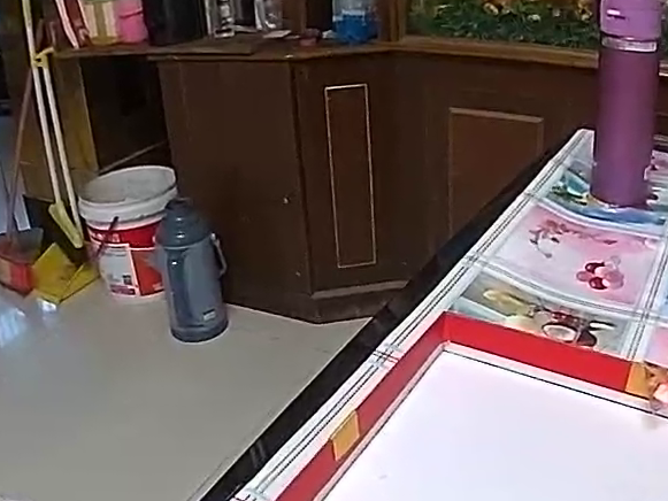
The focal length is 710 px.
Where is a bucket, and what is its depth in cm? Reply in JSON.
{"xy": [123, 203], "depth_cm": 190.3}
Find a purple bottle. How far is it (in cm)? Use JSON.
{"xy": [628, 12], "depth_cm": 57.4}
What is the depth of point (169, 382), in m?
1.693
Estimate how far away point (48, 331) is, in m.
1.919
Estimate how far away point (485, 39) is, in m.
1.481
